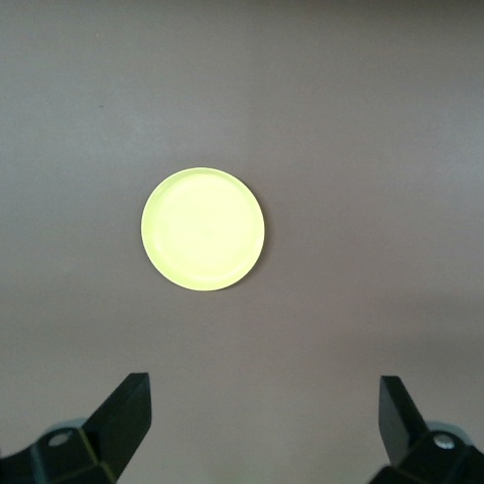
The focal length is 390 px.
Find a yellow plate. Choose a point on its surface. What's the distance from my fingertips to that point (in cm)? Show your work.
Where the fingertips would meet: pixel (269, 385), depth ~ 16.4 cm
Yellow plate: pixel (204, 227), depth ~ 60.0 cm
Forward = object depth - fingertip depth = 60.0 - 16.4 = 43.6 cm
Right of the fingertips ~ -12.9 cm
Down from the fingertips ~ -8.5 cm
Distance = sqrt(forward**2 + right**2 + down**2) = sqrt(43.6**2 + (-12.9)**2 + (-8.5)**2) = 46.3 cm
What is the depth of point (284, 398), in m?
0.633
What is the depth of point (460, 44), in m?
0.568
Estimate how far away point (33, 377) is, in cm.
63.1
